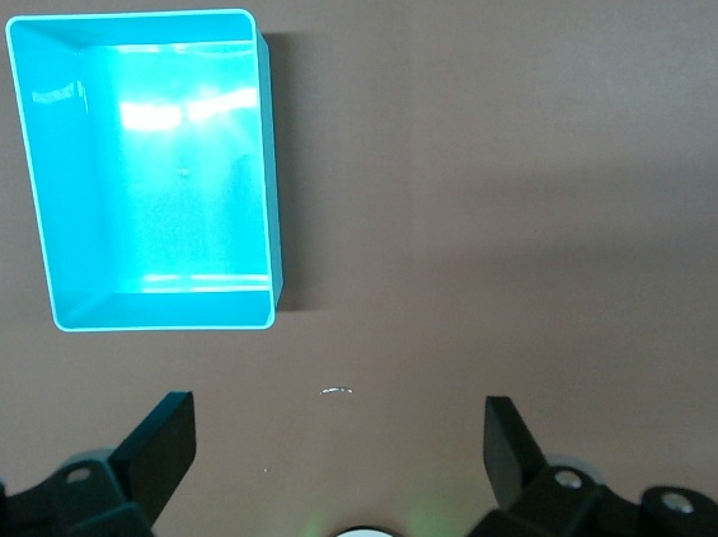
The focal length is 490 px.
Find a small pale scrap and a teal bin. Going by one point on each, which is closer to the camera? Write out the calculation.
Small pale scrap: at (333, 390), depth ≈ 65.0 cm
Teal bin: at (268, 156), depth ≈ 53.3 cm
Compare the depths: 53.3 < 65.0
Closer to the camera: teal bin
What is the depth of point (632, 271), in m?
0.61
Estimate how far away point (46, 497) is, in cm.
10.0
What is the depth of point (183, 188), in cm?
59.5
